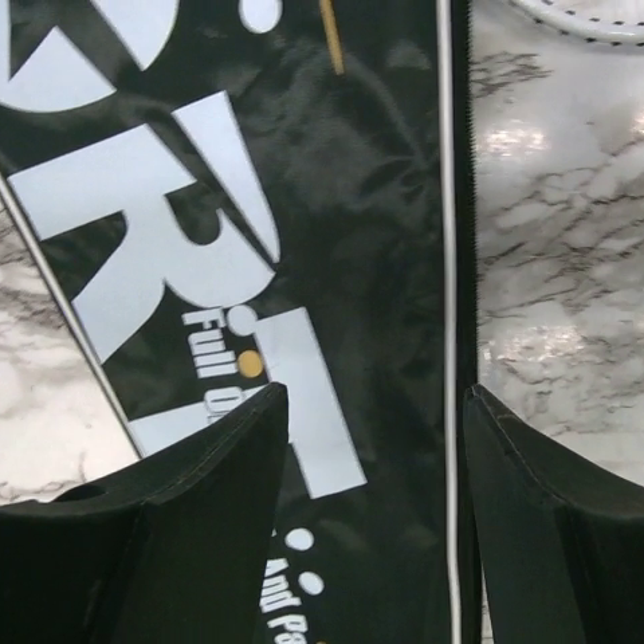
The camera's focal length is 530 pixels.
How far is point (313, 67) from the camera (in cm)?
22.2
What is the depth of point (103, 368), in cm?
25.5
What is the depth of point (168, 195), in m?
0.234
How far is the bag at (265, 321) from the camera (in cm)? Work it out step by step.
Physical span ≈ 19.4 cm
Edge pixels: (70, 324), (476, 318)
Apparent span = √((476 − 70)² + (324 − 318)²) = 406 px
Distance from the camera = focal length × physical span ÷ apparent span = 530 × 19.4 ÷ 406 = 25.3 cm
